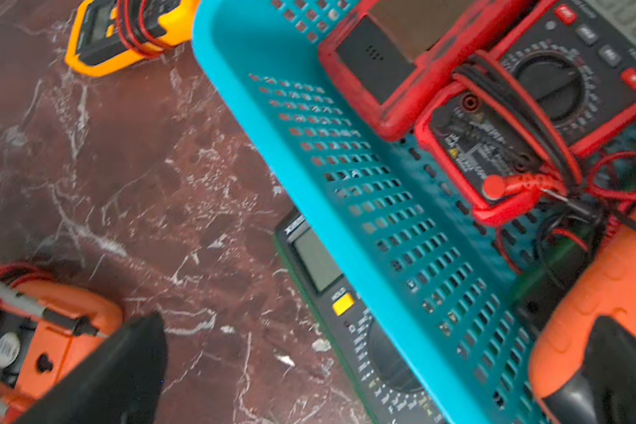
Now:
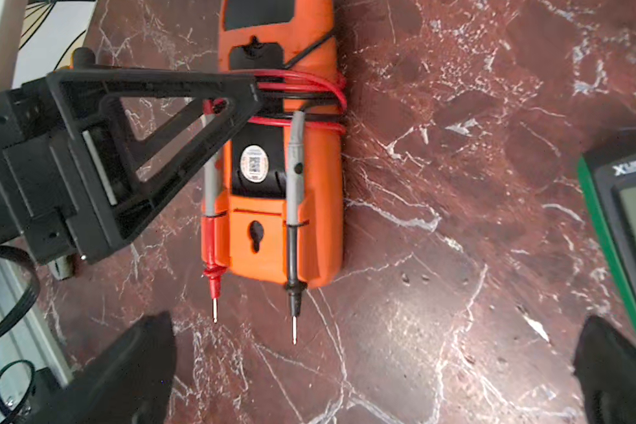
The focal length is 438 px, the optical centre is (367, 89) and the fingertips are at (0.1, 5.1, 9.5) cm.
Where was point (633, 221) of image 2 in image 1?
[304, 258]
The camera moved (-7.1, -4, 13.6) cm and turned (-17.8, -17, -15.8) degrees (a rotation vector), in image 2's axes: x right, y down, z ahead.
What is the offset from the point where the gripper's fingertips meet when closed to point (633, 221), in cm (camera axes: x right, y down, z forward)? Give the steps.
In image 1: (304, 258)
Lens distortion: small
Corrected for the turn = (304, 258) rotated by (17.8, 17, 15.8) degrees = (411, 110)
Shift in x = 411 - 633 = -222 px
Pixels from centre = 411 - 367 = 44 px
Depth = (focal length * move right - pixels from centre * move ahead) / shift = (438 * (-7.1) - 44 * 13.6) / (-222) = (-3109.8 - 598.4) / (-222) = -3708.2 / (-222) = 16.7 cm
Right of the camera ≈ 10.2 cm
Down from the camera ≈ 4.7 cm
From the fingertips = (right, down, depth) - fingertips = (10.2, 4.7, 16.7) - (0.1, 5.1, 9.5) = (10.1, -0.4, 7.2) cm
Between the fingers? no
